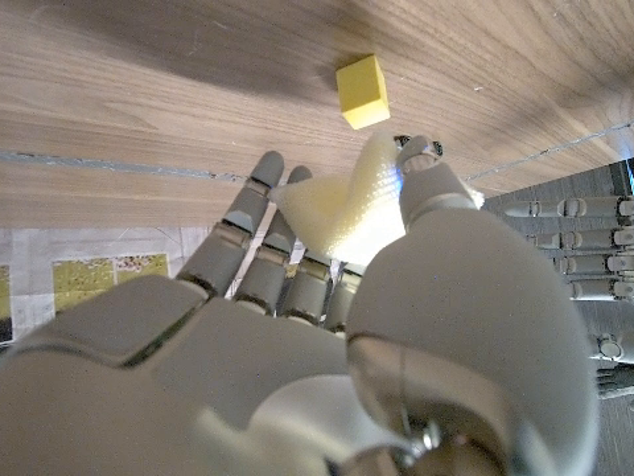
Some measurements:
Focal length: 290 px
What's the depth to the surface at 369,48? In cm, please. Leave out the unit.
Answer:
16.5
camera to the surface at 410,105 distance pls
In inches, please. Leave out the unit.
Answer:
9.0
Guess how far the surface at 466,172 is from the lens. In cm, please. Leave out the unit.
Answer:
41.2
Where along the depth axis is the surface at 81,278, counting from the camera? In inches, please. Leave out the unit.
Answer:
16.6
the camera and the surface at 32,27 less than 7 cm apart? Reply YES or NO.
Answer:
NO
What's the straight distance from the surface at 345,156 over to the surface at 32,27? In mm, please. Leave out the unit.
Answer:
231
